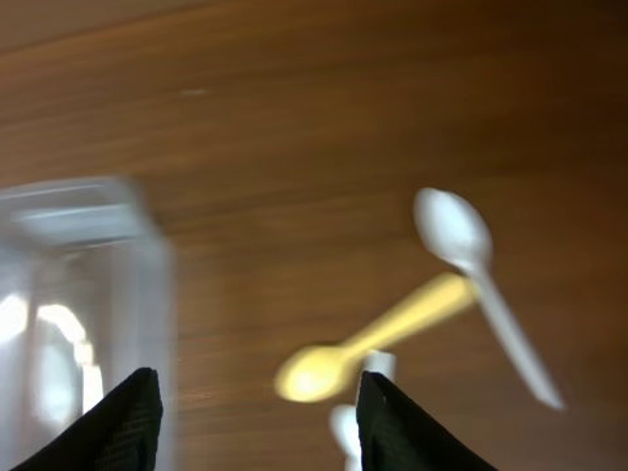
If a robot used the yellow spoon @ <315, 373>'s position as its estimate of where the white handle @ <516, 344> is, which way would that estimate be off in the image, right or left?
Left
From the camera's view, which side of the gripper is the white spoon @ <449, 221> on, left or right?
Right
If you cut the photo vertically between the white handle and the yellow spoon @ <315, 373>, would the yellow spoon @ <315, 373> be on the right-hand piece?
No
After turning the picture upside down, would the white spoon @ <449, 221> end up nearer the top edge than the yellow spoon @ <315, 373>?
No
